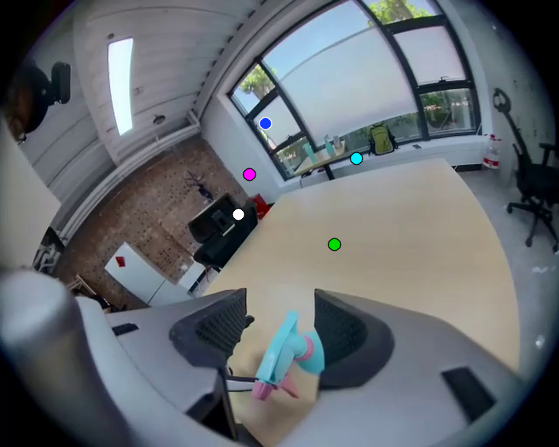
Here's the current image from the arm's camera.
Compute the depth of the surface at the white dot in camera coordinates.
~77.7 cm
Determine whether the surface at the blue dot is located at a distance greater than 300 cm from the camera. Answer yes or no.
no
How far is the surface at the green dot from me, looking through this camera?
~39.1 cm
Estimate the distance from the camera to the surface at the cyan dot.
~173.0 cm
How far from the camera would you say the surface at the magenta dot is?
~301.6 cm
